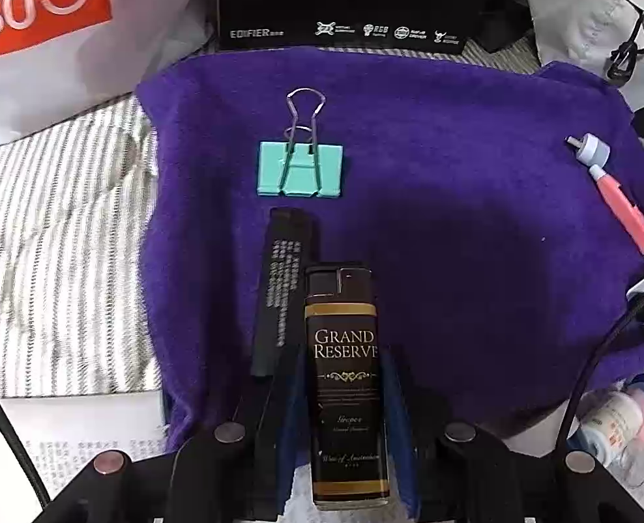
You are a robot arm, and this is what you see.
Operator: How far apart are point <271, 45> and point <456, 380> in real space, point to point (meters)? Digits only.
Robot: 0.264
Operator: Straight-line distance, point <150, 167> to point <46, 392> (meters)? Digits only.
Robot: 0.137
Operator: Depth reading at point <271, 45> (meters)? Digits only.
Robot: 0.274
